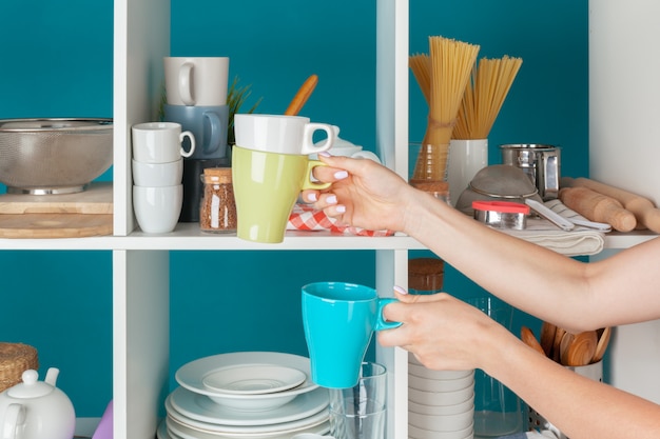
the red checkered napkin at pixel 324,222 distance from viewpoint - 194.7 cm
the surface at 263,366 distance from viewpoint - 218.7 cm
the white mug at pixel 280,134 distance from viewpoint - 167.5 cm
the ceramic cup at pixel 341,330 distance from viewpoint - 171.8 cm
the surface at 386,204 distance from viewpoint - 188.7 cm
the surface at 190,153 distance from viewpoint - 194.5 cm
